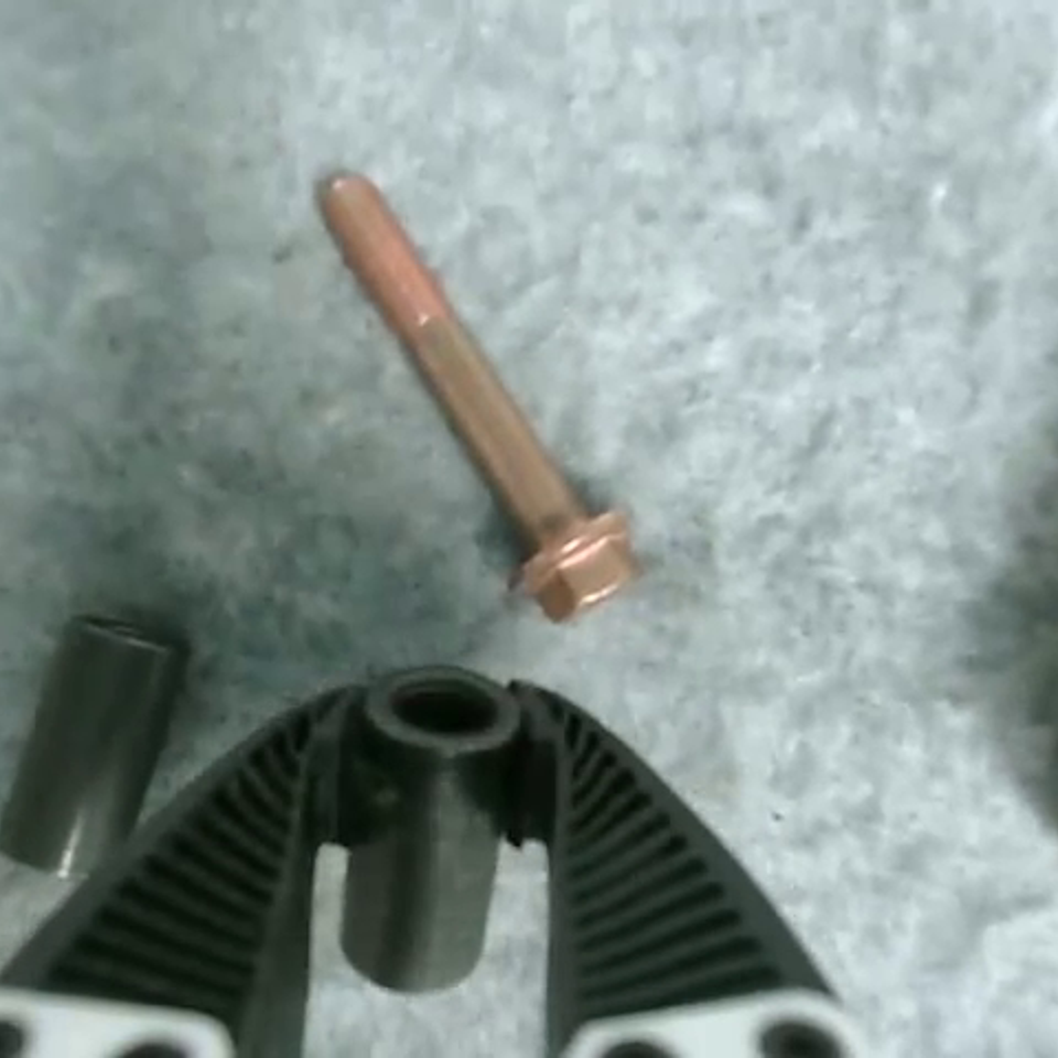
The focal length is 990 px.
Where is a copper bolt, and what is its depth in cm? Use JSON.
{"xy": [578, 567], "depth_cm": 13.3}
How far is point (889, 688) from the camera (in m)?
0.139
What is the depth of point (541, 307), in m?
0.149
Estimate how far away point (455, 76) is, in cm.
15.4
